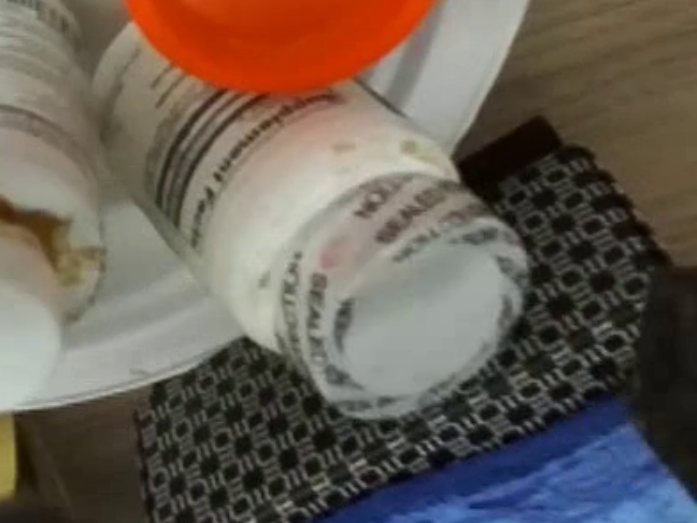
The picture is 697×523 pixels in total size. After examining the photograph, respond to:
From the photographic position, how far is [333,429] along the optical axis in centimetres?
26.8

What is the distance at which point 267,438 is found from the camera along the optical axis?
0.895ft

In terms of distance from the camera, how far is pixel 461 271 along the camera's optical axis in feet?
0.672

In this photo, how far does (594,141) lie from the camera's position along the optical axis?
1.018 feet

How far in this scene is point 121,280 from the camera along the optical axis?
0.286 meters

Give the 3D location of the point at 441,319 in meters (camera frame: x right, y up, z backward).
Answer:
(0.013, -0.008, -0.209)

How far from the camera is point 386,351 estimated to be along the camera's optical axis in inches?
8.20

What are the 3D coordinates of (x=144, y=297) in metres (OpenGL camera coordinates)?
(-0.045, -0.008, -0.288)

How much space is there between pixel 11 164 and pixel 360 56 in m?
0.060

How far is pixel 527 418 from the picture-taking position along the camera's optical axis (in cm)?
26.0

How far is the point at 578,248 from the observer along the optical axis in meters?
0.267

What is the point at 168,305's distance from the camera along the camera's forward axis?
0.289 m

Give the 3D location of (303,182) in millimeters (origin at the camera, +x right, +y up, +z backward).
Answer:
(-7, 13, -210)

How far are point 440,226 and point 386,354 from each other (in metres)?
0.022
